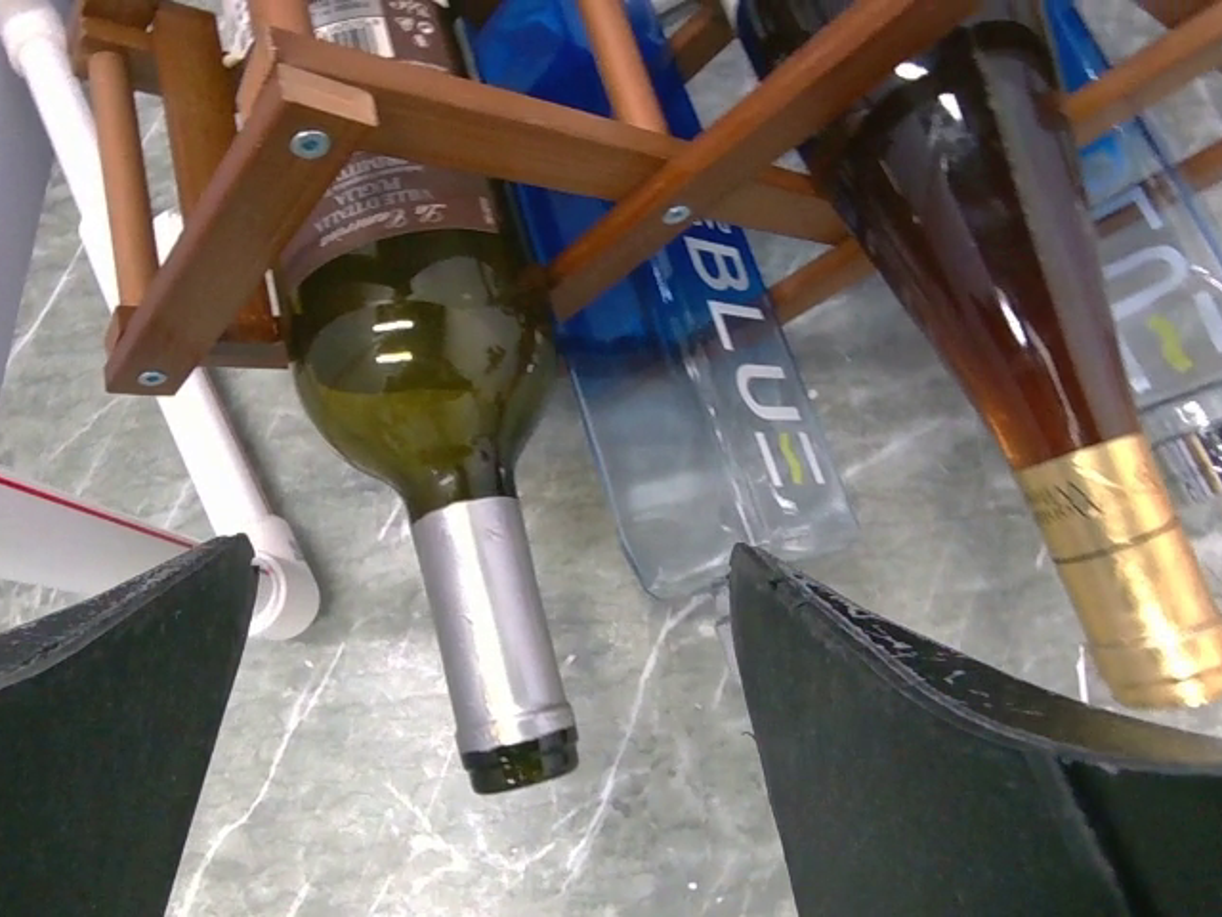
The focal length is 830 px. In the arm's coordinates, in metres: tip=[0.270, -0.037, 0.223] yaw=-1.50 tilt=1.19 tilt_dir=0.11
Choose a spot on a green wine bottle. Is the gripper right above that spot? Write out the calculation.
Green wine bottle: at (409, 285)
Going straight down, the gripper lands at: (522, 600)
Offset right in the picture ≈ -0.026 m
Offset up in the picture ≈ 0.073 m
Picture right, in the arm's axes = (cos(yaw), sin(yaw)) = (cos(-1.50), sin(-1.50)) = (0.071, -0.997)
Picture up, in the arm's axes = (-sin(yaw), cos(yaw)) = (0.997, 0.071)
Move = offset right * picture right + offset up * picture up = -0.026 * (0.071, -0.997) + 0.073 * (0.997, 0.071) = (0.071, 0.031) m
Target = tip + move = (0.270, -0.037) + (0.071, 0.031) = (0.341, -0.006) m
Distance to move = sqrt(0.071^2 + 0.031^2) = 0.077 m
Lined up (within 0.02 m)? 0.077 >= 0.02, so no
